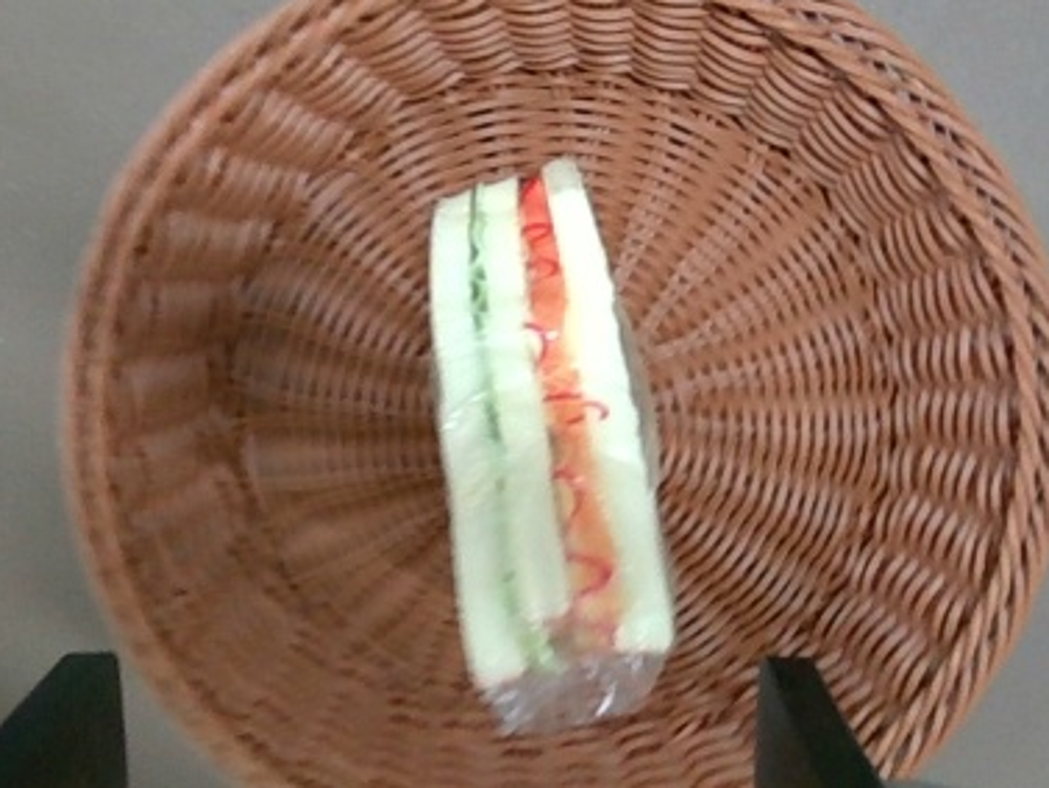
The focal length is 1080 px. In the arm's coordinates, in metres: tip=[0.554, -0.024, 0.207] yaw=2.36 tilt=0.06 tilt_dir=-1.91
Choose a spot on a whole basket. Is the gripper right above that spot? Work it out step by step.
Whole basket: pixel (838, 290)
Where the gripper would land: (487, 495)
Offset right in the picture ≈ 0.109 m
Offset up in the picture ≈ 0.042 m
Picture right, in the arm's axes = (cos(yaw), sin(yaw)) = (cos(2.36), sin(2.36)) = (-0.710, 0.704)
Picture up, in the arm's axes = (-sin(yaw), cos(yaw)) = (-0.704, -0.710)
Move = offset right × picture right + offset up × picture up = 0.109 × (-0.710, 0.704) + 0.042 × (-0.704, -0.710) = (-0.107, 0.047) m
New position = tip + move = (0.554, -0.024) + (-0.107, 0.047) = (0.447, 0.023) m
Distance to move = √((-0.107)² + 0.047²) = 0.117 m
Lined up (within 0.02 m)? 0.117 ≥ 0.02, so no
